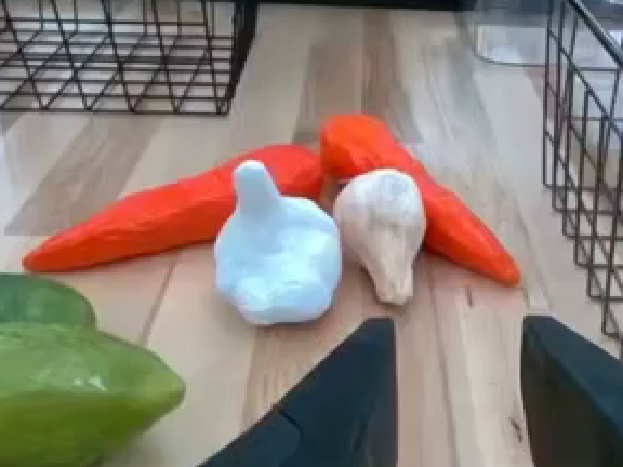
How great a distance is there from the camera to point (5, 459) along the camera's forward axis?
225mm

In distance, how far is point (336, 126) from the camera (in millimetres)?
388

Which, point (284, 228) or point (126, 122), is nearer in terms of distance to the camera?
point (284, 228)

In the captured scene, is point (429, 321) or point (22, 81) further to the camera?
point (22, 81)

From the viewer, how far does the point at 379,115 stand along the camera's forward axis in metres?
0.480

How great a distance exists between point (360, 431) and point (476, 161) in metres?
0.375

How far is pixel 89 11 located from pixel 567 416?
67.0cm

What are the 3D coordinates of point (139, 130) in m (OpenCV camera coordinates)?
(-0.108, -0.065, 0.460)

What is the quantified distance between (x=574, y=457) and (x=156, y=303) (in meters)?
0.255

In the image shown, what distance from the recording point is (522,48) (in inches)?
22.93

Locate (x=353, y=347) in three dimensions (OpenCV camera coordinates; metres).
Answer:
(0.006, 0.015, 0.093)

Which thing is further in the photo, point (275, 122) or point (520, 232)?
point (275, 122)

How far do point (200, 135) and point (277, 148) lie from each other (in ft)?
0.340

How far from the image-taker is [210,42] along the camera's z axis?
0.598 m

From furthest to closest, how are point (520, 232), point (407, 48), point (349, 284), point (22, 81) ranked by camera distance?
point (407, 48), point (22, 81), point (520, 232), point (349, 284)

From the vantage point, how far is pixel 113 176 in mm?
411

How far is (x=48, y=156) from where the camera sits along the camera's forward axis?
16.98 inches

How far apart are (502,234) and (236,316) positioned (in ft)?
0.477

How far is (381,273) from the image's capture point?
1.026 feet

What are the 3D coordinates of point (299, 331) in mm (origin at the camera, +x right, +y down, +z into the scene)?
(-4, 41, 298)

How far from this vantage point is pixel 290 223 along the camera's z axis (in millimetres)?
297

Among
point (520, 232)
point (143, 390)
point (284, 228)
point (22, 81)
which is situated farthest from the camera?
point (22, 81)

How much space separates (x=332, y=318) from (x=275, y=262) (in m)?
0.037
